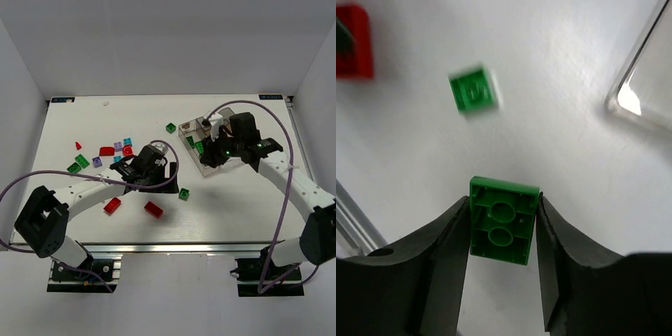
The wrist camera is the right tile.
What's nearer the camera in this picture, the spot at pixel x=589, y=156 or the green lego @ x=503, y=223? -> The green lego @ x=503, y=223.
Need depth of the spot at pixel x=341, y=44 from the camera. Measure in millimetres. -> 157 millimetres.
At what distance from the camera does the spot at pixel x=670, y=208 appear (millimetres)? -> 231 millimetres.
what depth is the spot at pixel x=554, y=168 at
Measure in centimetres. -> 24.9 centimetres.
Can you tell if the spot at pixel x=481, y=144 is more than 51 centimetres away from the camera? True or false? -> False.
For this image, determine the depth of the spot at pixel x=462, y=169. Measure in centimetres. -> 26.7 centimetres.
